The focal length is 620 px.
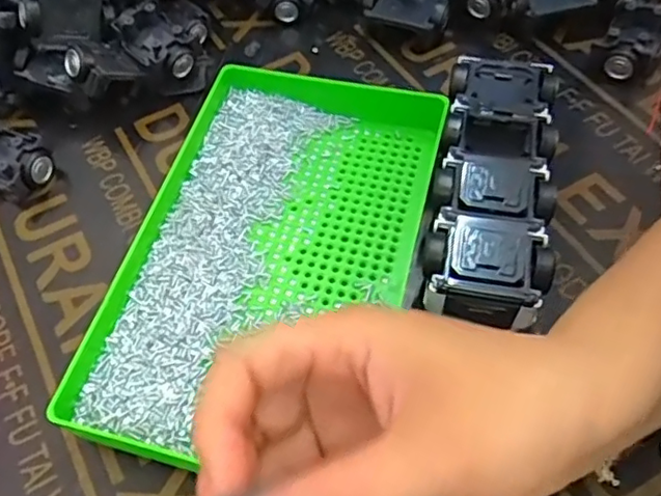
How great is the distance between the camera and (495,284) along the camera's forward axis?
31.1 centimetres

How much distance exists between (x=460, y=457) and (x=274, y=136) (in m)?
0.271

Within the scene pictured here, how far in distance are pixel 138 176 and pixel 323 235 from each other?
0.137 metres

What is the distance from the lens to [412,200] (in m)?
0.375

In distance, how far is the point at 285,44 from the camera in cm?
49.4

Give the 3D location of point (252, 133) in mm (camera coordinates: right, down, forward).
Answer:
(-49, -72, 392)

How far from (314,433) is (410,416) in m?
0.050

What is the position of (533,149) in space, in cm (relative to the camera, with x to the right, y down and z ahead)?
(11.3, -5.5, 35.5)

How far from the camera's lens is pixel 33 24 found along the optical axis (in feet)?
1.361

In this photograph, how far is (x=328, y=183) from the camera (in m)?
0.384

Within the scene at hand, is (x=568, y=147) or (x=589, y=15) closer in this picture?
(x=568, y=147)

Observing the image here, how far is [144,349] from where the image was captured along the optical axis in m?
0.315

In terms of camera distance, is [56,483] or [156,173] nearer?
[56,483]

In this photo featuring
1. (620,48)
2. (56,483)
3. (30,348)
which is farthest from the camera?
(620,48)

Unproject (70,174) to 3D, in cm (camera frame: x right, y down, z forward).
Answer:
(-17.8, -5.0, 41.7)

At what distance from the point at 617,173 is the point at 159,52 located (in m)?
0.308

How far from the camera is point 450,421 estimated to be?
17.2 centimetres

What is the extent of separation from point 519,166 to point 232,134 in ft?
0.566

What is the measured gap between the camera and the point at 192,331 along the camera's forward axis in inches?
12.86

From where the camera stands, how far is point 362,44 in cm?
46.4

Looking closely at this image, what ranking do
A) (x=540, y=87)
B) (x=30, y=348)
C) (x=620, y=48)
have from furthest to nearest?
(x=620, y=48)
(x=540, y=87)
(x=30, y=348)

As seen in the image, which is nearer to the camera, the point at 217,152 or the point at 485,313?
the point at 485,313

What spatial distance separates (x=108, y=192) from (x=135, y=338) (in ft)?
0.414
